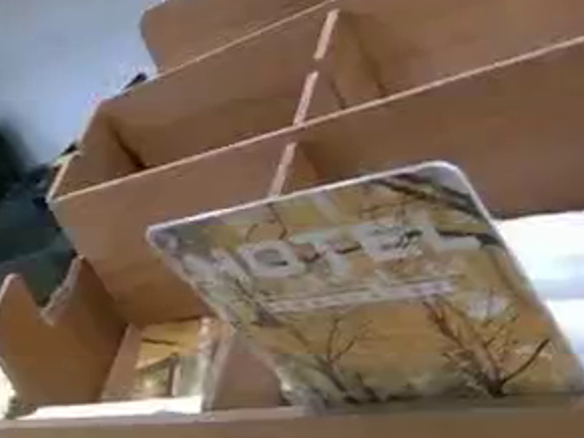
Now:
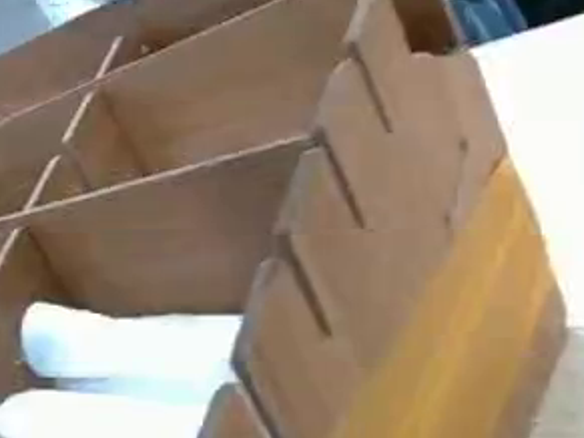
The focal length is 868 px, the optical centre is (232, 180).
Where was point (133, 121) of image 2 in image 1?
[372, 40]
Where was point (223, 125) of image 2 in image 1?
[492, 36]
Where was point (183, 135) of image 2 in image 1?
[440, 50]
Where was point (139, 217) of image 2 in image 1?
[458, 116]
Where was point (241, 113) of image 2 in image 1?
[516, 21]
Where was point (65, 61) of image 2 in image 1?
out of view
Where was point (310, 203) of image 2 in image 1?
out of view
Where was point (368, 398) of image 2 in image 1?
out of view
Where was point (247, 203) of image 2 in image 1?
out of view
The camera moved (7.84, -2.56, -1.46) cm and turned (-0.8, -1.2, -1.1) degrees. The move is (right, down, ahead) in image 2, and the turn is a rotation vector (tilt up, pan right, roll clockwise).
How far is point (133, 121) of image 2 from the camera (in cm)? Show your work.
In image 1: (372, 40)
Lens distortion: small
Corrected for the turn = (372, 40) rotated by (0.8, 1.2, 1.1) degrees = (394, 30)
Shift in x = 394 − 133 = 261 px
Pixels from centre = 394 − 232 = 162 px
Depth = (focal length × move right − pixels from centre × move ahead) / shift = (868 × 7.84 − 162 × (-1.46)) / 261 = (6805.12 − (-236.52)) / 261 = 7041.64 / 261 = 27.0 cm
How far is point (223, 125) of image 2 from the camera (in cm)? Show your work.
In image 1: (492, 36)
Lens distortion: small
Corrected for the turn = (492, 36) rotated by (0.8, 1.2, 1.1) degrees = (515, 28)
Shift in x = 515 − 223 = 292 px
Pixels from centre = 515 − 232 = 283 px
Depth = (focal length × move right − pixels from centre × move ahead) / shift = (868 × 7.84 − 283 × (-1.46)) / 292 = (6805.12 − (-413.18)) / 292 = 7218.3 / 292 = 24.7 cm
